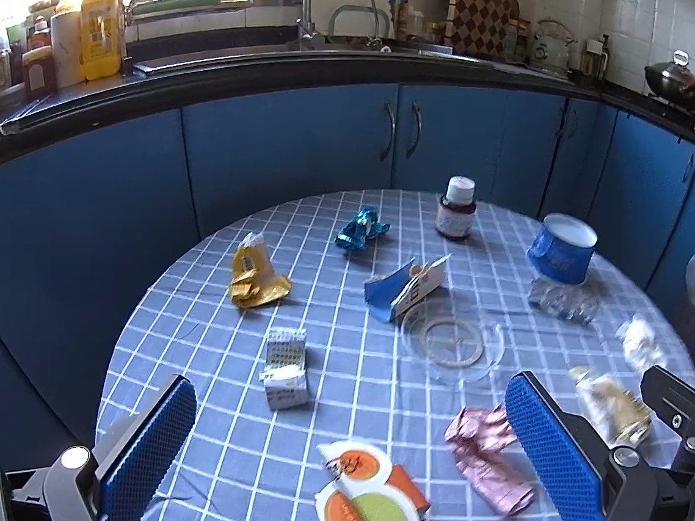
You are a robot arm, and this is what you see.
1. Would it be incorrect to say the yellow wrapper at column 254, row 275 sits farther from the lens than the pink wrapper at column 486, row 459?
No
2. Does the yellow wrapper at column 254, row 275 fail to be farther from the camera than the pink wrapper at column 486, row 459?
No
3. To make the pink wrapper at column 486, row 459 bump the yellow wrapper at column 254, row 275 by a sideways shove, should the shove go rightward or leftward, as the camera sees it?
Leftward
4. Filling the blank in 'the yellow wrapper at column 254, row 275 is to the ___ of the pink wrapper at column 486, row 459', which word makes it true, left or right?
Left
